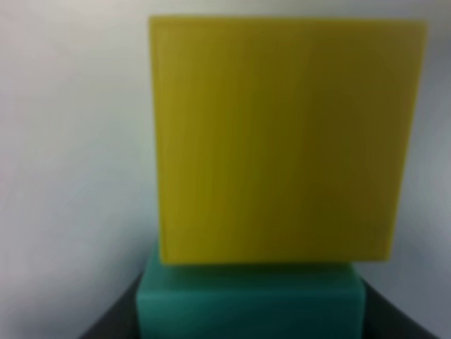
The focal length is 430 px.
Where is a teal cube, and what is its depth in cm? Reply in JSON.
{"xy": [262, 301], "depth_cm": 8.2}
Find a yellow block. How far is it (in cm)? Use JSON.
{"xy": [284, 114], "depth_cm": 6.9}
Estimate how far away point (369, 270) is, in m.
0.119
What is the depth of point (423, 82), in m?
0.102
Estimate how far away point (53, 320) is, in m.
0.087
